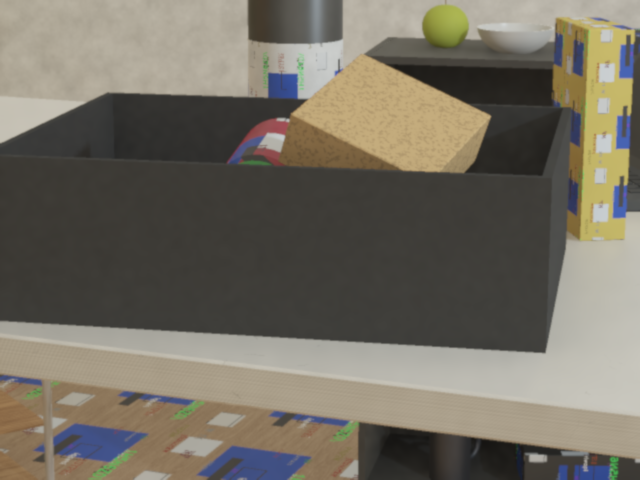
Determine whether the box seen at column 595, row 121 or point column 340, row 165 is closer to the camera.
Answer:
point column 340, row 165
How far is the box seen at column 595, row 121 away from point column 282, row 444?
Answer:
2.12 m
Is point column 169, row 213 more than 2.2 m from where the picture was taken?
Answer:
no
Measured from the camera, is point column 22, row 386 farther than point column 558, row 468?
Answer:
yes
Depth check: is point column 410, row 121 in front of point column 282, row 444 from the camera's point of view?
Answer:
yes
